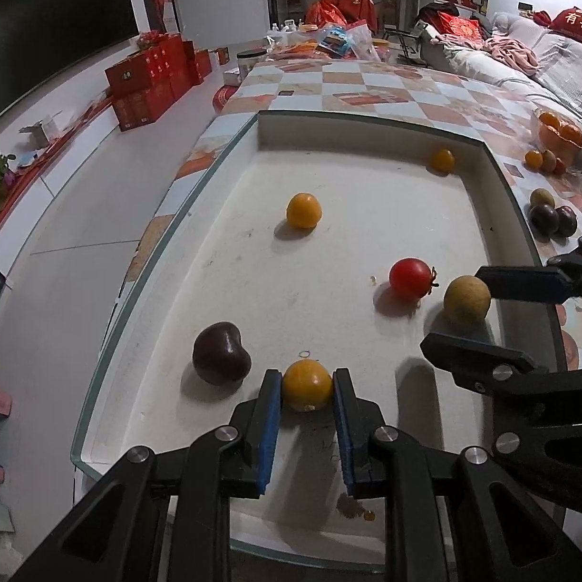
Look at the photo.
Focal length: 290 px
In OpenGL-style texture coordinates with v = 0 at the bottom of the image, which has the smaller v, the round orange-yellow fruit at column 306, row 384 or the red tomato at column 412, row 279?
Answer: The round orange-yellow fruit
If the red tomato at column 412, row 279 gets towed away from the middle of the image, which side goes last, left or right?
Answer: Left
If a spotlight sweeping sideways lit the round orange-yellow fruit at column 306, row 384 first and then the red tomato at column 412, row 279, which way was it moving, left or right?
Answer: Right
If the picture were flipped upside down, would the red tomato at column 412, row 279 be below the round orange-yellow fruit at column 306, row 384?
Answer: Yes
